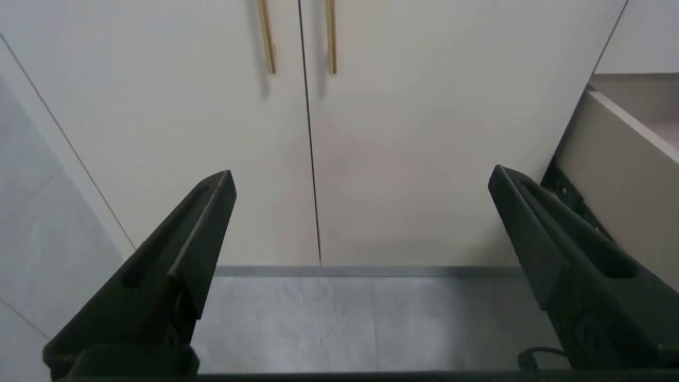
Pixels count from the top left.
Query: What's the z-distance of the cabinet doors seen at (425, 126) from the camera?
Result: 0.545 meters
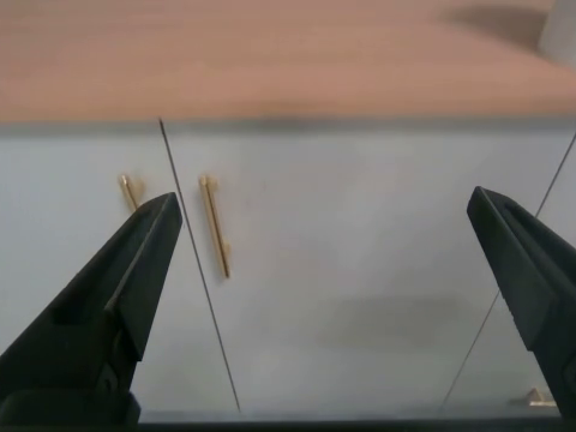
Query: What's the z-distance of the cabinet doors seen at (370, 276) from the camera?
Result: 0.515 meters
